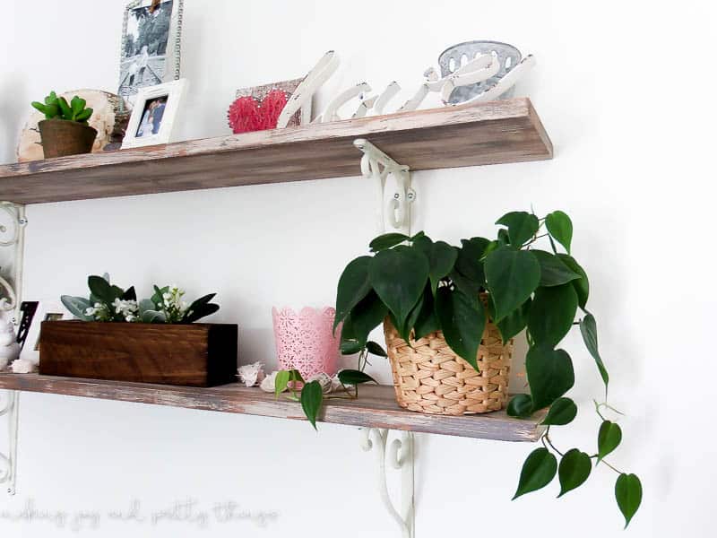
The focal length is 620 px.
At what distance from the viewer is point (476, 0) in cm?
99

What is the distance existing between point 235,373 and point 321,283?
0.67ft

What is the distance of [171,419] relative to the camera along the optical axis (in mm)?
1182

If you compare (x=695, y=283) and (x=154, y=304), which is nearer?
(x=695, y=283)

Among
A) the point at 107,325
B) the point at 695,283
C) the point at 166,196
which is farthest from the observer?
the point at 166,196

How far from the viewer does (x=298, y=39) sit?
1.11 m

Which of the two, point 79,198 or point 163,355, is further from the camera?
point 79,198

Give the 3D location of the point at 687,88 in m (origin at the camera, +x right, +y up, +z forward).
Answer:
(0.45, 0.25, 0.85)

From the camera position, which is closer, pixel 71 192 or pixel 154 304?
pixel 154 304

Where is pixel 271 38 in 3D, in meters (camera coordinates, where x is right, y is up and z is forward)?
(-0.16, 0.42, 1.14)

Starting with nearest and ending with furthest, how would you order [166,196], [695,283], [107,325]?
[695,283] → [107,325] → [166,196]

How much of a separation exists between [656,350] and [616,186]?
23cm

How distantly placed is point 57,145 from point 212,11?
1.29 feet

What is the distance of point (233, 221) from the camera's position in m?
1.14

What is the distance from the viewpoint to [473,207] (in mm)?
960

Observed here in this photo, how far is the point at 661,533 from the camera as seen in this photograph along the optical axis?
831 millimetres

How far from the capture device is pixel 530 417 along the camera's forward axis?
712 mm

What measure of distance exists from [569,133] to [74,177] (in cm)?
83

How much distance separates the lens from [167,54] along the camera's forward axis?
1126 mm

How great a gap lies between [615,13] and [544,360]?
549mm

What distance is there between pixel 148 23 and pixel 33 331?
0.63 meters

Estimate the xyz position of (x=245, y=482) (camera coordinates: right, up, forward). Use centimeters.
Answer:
(-20, -38, 110)

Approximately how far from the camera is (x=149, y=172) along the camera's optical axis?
105 centimetres
